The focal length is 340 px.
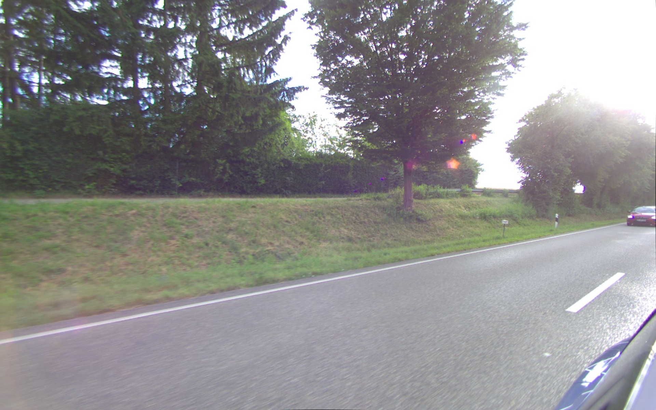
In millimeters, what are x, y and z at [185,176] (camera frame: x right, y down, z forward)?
(-6390, -1076, 15697)

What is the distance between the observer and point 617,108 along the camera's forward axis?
3440cm

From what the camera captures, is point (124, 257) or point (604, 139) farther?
point (604, 139)

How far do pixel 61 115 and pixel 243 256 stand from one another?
9.15 m

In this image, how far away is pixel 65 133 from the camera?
13098 mm

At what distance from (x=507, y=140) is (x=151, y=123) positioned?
29.4 metres

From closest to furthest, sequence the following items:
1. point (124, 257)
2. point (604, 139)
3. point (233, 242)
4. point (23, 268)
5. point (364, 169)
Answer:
point (23, 268) → point (124, 257) → point (233, 242) → point (364, 169) → point (604, 139)

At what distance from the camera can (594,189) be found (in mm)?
40997

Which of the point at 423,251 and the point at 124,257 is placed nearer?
the point at 124,257

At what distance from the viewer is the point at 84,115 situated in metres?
12.6

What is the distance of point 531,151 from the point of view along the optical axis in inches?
1095

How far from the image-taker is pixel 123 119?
1496cm

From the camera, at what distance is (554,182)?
28471mm

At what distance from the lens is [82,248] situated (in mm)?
7646

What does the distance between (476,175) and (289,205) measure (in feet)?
91.7

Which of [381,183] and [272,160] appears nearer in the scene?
[272,160]

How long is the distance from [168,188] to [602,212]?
165 ft

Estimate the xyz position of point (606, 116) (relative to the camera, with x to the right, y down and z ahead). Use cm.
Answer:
(3092, -890, 3711)

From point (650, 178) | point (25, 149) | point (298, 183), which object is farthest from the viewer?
point (650, 178)

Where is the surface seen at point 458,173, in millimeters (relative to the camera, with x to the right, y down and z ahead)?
(12738, -2550, 32070)

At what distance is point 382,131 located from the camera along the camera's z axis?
15.0 meters

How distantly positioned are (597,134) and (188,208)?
38.7 m

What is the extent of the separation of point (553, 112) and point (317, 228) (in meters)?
26.0
